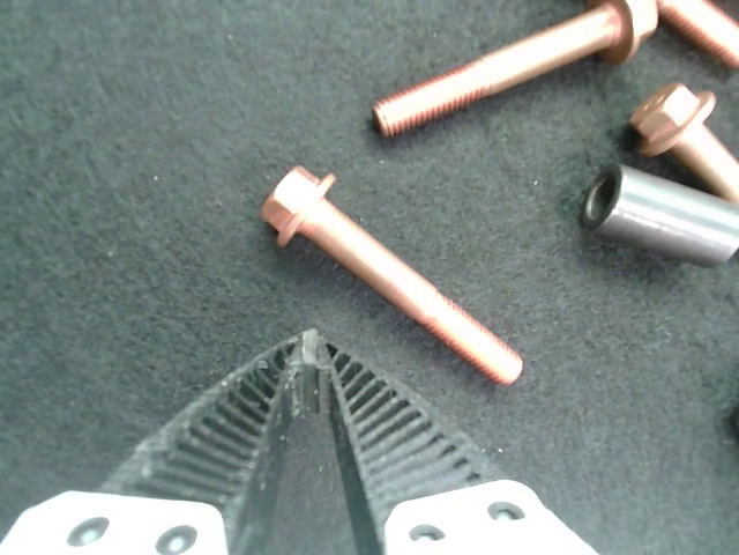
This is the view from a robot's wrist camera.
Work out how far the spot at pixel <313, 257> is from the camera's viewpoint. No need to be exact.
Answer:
0.13 metres
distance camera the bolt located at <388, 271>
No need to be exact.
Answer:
0.12 metres
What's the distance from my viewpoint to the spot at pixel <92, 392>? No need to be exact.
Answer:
0.12 metres
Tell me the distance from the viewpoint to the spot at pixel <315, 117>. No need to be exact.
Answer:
0.13 metres
